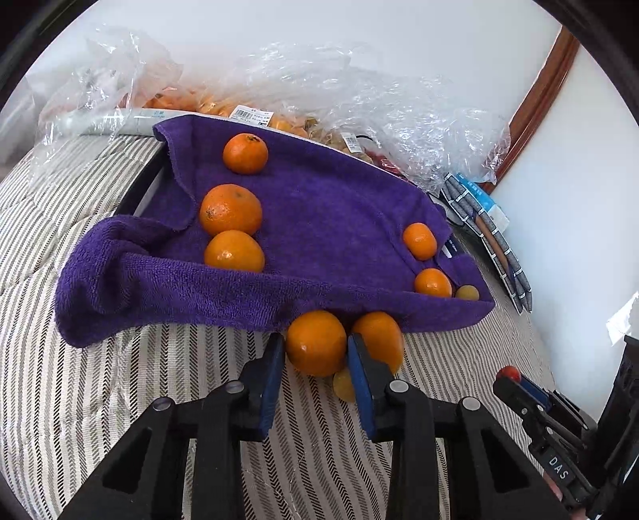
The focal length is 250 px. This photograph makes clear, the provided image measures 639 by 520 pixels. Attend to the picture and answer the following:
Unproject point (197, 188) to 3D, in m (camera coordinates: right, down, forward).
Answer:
(-0.096, -0.072, 0.174)

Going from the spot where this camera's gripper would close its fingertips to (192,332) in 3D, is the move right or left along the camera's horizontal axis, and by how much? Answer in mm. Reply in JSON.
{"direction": "left", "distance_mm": 65}

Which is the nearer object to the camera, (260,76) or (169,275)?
(169,275)

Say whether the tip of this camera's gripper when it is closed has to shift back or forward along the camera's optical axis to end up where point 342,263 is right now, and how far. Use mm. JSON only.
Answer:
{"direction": "forward", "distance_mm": 63}

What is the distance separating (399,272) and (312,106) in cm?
30.0

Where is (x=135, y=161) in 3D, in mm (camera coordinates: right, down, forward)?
(-179, -115, 174)

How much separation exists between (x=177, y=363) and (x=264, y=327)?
2.01 inches

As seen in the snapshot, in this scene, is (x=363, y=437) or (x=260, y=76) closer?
(x=363, y=437)

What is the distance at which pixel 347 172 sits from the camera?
0.285m

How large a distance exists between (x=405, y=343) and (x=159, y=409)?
168mm

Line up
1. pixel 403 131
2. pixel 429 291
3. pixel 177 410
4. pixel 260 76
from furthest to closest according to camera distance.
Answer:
pixel 403 131
pixel 260 76
pixel 429 291
pixel 177 410

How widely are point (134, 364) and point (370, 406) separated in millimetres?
109

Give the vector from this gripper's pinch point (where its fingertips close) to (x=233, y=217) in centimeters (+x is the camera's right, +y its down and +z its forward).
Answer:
(-5.0, -7.1, 1.1)

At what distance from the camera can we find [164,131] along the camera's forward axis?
0.516ft

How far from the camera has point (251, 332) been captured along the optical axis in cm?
13.2

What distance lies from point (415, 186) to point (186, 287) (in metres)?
0.361

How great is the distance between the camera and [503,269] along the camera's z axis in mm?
352

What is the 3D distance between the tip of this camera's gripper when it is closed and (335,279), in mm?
61

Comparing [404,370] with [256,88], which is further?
[256,88]

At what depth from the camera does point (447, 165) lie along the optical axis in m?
0.331

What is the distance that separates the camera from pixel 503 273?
352 mm

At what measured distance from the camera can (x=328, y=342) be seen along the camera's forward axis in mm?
116

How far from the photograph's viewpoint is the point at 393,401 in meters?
0.072

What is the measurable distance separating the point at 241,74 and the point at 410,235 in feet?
1.117

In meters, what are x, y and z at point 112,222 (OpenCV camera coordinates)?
(-0.096, -0.026, 0.084)

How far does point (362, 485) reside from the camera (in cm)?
9.5

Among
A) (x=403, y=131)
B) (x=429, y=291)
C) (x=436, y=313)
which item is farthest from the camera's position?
(x=403, y=131)
